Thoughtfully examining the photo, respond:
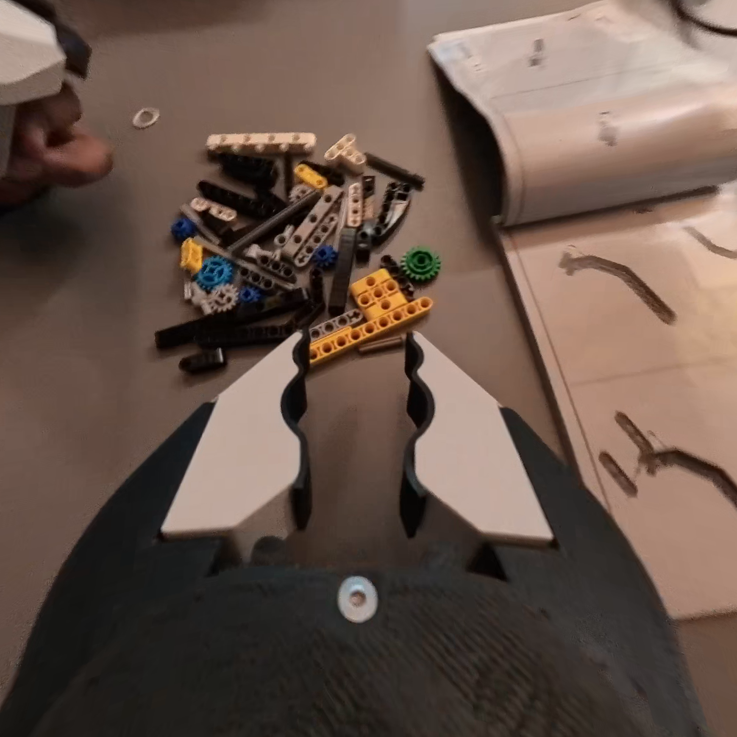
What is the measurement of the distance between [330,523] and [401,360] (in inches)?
3.35

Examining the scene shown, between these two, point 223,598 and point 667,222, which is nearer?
point 223,598

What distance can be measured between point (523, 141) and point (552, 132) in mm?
15

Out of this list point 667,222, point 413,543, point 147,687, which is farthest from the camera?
point 667,222

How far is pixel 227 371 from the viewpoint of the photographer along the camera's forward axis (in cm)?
18.1

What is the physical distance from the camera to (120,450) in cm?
17.1

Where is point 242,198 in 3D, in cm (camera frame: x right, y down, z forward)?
(-7.6, -10.3, 20.2)

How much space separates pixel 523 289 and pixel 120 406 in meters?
0.22

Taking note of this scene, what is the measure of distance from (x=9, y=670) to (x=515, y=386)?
262 millimetres

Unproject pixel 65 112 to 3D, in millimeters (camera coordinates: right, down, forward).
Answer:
(-145, -123, 157)

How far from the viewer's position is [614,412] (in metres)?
0.16

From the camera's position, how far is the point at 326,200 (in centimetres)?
20.2

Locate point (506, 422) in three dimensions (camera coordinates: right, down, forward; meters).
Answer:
(0.035, 0.013, 0.088)

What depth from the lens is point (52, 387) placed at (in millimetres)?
182

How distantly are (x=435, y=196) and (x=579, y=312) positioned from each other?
0.344ft

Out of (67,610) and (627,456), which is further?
(627,456)

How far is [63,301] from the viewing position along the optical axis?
19.7 cm

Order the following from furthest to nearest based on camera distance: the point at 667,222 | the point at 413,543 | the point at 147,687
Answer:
the point at 667,222 > the point at 413,543 > the point at 147,687

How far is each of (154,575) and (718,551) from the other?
204mm

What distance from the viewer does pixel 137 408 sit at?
177 mm

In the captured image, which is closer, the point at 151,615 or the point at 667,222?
the point at 151,615

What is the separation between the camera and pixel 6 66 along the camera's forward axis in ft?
0.34

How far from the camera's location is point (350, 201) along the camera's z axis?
201 millimetres
